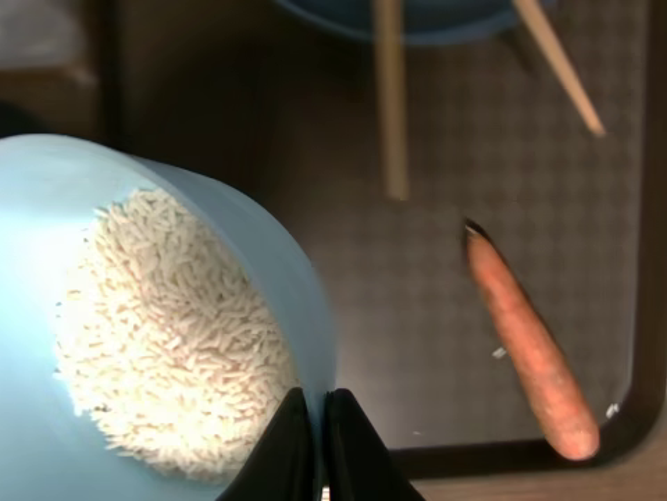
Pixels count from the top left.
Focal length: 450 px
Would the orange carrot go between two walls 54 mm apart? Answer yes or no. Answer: Yes.
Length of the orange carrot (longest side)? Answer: About 135 mm.
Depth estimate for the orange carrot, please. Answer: About 226 mm.
